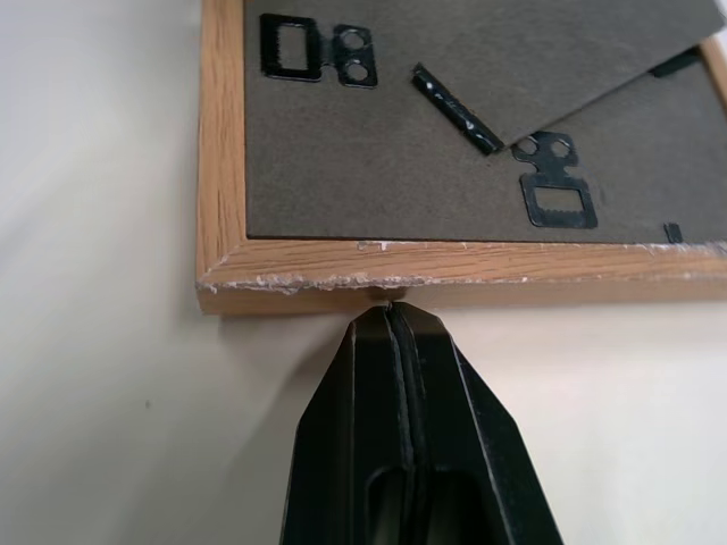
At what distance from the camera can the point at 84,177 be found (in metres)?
0.110

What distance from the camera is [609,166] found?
4.74 inches

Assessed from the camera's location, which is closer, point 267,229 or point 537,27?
point 267,229

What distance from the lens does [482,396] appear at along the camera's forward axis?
67mm

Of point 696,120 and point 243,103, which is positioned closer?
point 243,103

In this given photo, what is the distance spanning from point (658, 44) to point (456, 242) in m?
0.107

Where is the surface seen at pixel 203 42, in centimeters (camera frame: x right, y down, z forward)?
(-3.7, -5.5, 10.7)

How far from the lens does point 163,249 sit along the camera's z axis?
0.347ft

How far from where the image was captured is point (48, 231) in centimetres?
10.2

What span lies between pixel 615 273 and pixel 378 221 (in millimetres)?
61

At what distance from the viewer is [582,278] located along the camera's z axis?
103mm

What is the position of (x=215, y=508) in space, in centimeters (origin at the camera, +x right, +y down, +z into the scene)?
(-2.8, 4.7, 8.7)

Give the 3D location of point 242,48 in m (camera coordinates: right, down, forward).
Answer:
(-0.027, -0.053, 0.105)

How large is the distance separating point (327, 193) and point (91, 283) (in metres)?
0.056

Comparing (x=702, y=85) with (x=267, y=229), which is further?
(x=702, y=85)

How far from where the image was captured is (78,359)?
93 mm

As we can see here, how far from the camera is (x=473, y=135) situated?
104 mm

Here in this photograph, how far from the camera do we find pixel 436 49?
0.116m

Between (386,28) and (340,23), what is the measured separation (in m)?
0.013

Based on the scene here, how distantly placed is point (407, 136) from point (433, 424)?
2.46 inches
